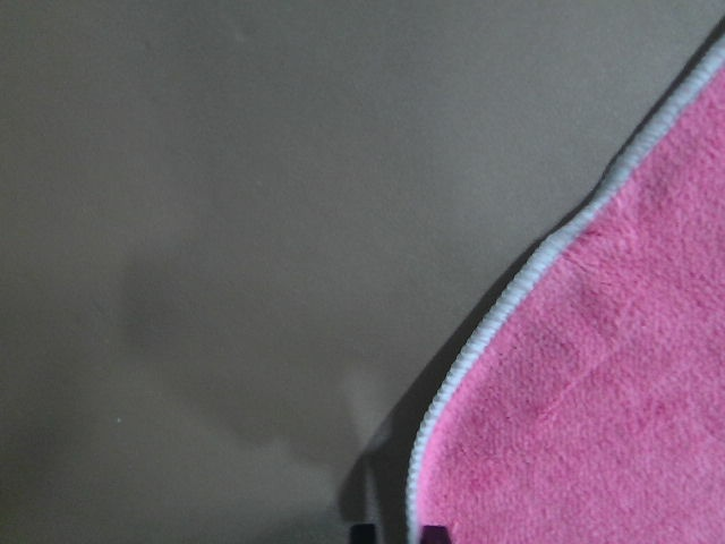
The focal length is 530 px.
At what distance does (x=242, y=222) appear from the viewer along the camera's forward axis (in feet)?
0.537

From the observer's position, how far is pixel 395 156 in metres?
0.161

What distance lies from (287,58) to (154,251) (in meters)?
0.072

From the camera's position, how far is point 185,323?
167 millimetres

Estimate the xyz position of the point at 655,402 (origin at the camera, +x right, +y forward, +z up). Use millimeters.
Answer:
(90, 163, -40)

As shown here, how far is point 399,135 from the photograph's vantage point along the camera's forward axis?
0.161 m

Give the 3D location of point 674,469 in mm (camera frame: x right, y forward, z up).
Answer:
(98, 165, -61)

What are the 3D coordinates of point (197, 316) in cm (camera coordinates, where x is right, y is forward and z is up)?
(-5.2, 16.6, -1.3)

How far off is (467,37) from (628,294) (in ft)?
0.300

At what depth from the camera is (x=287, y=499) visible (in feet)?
0.559

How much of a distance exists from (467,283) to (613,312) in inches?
1.77

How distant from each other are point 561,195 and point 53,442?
0.589ft

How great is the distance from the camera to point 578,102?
15.9 centimetres

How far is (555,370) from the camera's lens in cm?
16.3

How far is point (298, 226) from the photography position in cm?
16.4

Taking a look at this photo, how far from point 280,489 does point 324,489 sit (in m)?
0.014

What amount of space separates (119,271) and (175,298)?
1.9cm

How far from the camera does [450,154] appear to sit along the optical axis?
161mm
